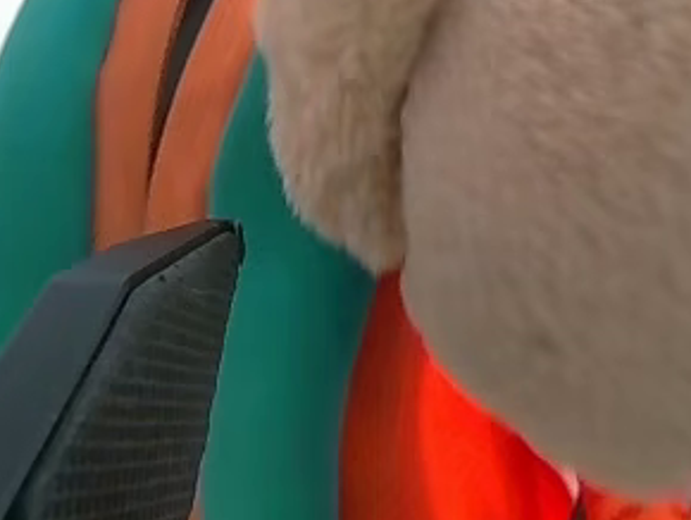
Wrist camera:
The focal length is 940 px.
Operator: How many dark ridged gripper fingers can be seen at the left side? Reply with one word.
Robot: One
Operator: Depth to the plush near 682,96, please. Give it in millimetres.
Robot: 74 mm
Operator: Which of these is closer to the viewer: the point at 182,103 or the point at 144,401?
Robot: The point at 144,401
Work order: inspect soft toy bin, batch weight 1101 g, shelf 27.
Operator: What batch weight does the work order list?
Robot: 1101 g
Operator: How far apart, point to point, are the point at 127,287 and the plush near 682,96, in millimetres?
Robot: 48 mm
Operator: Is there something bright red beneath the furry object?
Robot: Yes, there is a bright red area beneath it.
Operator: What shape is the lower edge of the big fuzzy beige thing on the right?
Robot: Rounded and curved
